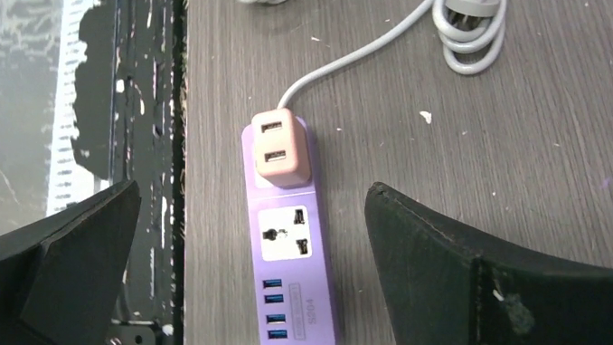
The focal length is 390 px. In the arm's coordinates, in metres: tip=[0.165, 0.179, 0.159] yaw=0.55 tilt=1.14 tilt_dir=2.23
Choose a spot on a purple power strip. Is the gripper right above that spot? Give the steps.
Purple power strip: at (291, 273)
Where the gripper would land: (294, 214)
Error right in the picture ~ -0.003 m
Error up in the picture ~ -0.038 m
Picture right, in the arm's axes = (cos(yaw), sin(yaw)) = (cos(0.55), sin(0.55)) = (0.853, 0.523)
Picture up, in the arm's axes = (-sin(yaw), cos(yaw)) = (-0.523, 0.853)
Move = error right * picture right + error up * picture up = -0.003 * (0.853, 0.523) + (-0.038) * (-0.523, 0.853) = (0.017, -0.034) m
New position = tip + move = (0.165, 0.179) + (0.017, -0.034) = (0.182, 0.145) m
Distance to move = sqrt(0.017**2 + (-0.034)**2) = 0.038 m
Lined up (within 0.02 m)? 0.038 >= 0.02, so no
